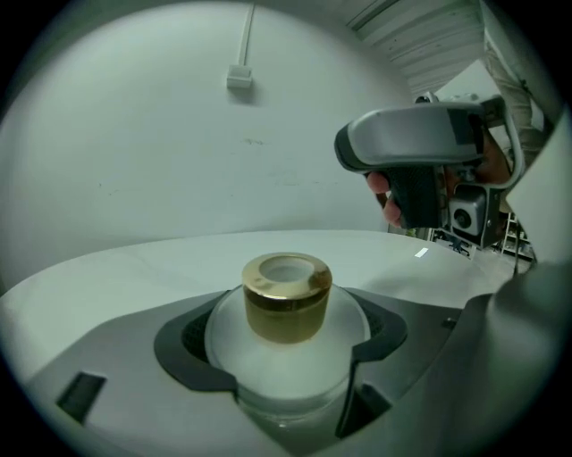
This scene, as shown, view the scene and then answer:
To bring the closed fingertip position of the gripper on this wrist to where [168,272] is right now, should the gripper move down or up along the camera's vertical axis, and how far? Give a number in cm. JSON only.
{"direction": "down", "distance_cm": 3.2}

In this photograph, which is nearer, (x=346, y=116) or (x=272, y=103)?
(x=272, y=103)

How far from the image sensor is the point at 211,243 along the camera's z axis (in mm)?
344

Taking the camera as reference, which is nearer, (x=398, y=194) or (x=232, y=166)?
(x=398, y=194)

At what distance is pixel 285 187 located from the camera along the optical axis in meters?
0.483

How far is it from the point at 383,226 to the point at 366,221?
23.5 centimetres

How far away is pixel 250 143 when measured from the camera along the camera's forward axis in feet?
1.327

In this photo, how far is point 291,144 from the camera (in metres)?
0.460

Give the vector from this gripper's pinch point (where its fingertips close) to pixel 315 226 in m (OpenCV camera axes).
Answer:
(0.119, -0.055, 0.459)

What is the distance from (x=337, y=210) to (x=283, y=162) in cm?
32.6

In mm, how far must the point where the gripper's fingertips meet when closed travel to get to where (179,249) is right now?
338

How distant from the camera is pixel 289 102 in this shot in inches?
16.51

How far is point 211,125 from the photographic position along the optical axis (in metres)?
0.343

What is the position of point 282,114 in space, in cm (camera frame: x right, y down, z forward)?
(-1.3, -42.4, 42.2)

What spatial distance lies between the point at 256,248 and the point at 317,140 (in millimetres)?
498

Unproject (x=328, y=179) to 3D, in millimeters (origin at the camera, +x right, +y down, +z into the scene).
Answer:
(183, -205, 555)

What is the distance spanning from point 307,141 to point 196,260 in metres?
0.548

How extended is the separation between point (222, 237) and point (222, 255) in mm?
128

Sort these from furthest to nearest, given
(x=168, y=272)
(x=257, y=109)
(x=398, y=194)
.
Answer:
1. (x=257, y=109)
2. (x=168, y=272)
3. (x=398, y=194)

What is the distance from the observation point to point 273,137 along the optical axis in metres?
0.429

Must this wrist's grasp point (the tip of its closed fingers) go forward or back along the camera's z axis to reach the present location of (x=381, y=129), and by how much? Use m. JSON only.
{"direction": "back", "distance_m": 0.064}

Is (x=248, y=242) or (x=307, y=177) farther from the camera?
(x=307, y=177)

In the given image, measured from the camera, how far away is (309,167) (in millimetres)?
509

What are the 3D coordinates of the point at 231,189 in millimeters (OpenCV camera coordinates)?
(-177, -121, 412)

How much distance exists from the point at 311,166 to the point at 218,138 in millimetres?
355

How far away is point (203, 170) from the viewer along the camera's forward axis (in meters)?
0.367

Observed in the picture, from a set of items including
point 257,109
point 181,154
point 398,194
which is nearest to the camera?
point 398,194
